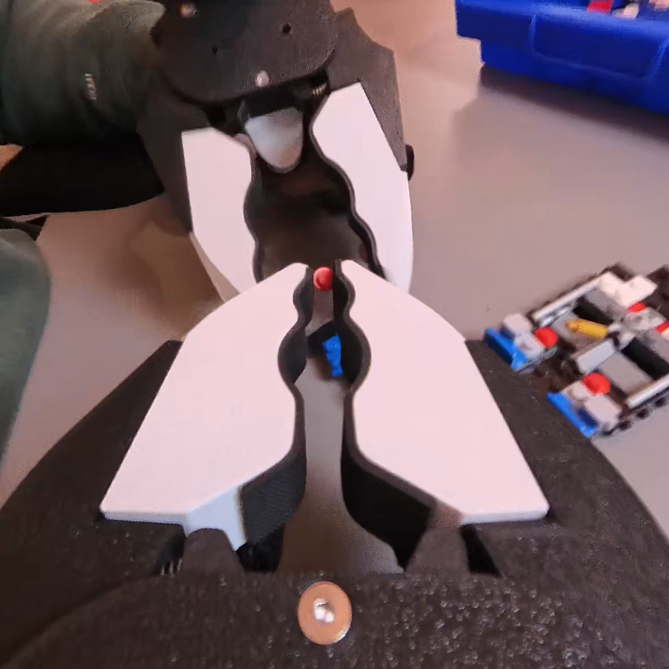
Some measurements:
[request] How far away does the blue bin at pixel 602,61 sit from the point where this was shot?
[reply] 25.0 centimeters
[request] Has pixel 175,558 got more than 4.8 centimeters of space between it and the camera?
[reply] yes
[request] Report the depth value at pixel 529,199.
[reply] 24.2 centimeters
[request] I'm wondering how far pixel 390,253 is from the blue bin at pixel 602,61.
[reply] 19.7 centimeters
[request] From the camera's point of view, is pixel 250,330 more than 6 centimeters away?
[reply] yes
